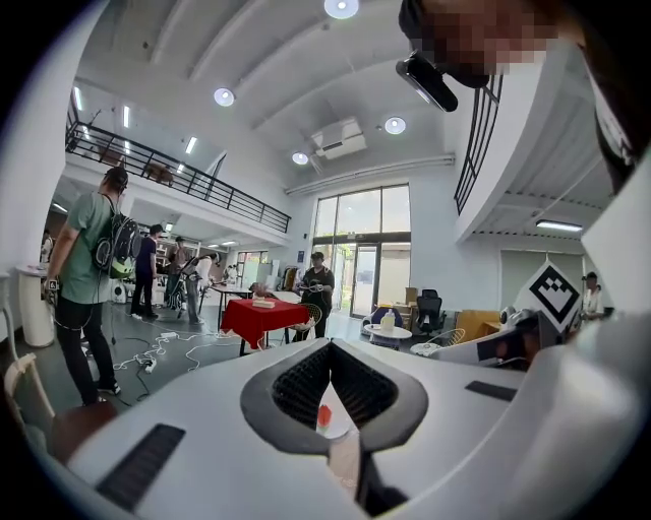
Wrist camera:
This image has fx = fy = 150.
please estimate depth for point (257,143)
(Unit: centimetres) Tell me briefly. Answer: Point (257,143) has a depth from the camera of 445.7 centimetres.
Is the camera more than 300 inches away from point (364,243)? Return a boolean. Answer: False
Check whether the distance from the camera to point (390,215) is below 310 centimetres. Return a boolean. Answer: False
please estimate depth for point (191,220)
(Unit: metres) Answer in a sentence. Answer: From where the picture was taken, point (191,220) is about 3.859 metres away.
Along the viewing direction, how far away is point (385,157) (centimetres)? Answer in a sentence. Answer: The estimated depth of point (385,157) from the camera is 431.3 centimetres.
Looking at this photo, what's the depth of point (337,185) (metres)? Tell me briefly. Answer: Measured from the camera, point (337,185) is 5.313 metres away.
